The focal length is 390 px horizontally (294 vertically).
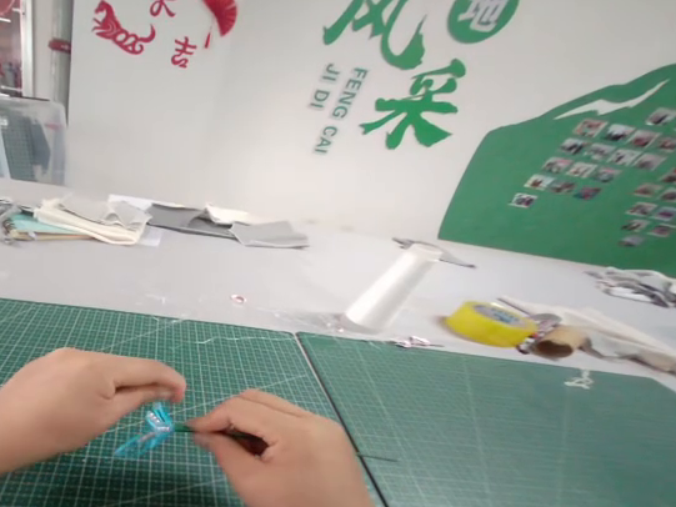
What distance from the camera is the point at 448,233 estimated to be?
15.064ft

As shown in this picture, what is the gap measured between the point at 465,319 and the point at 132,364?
681mm

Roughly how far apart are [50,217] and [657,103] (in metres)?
4.378

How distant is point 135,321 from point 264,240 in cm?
56.7

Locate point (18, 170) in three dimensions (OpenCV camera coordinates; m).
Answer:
(-1.878, -0.746, 2.046)

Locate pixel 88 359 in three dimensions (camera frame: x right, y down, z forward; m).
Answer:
(-0.138, 0.078, 0.187)

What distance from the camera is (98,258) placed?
1.941 feet

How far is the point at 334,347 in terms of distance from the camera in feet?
1.835

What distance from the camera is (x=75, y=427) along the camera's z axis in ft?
0.530

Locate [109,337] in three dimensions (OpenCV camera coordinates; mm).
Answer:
(-250, 119, 384)

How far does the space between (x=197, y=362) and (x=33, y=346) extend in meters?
0.185

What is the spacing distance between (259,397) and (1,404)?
15.8 centimetres

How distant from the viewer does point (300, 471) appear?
0.613ft

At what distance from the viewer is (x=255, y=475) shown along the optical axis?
0.186m

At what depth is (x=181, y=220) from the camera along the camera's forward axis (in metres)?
0.945

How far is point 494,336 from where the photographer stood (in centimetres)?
78.8

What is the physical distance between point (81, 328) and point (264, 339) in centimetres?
24.0

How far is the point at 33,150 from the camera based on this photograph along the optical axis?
2074 millimetres
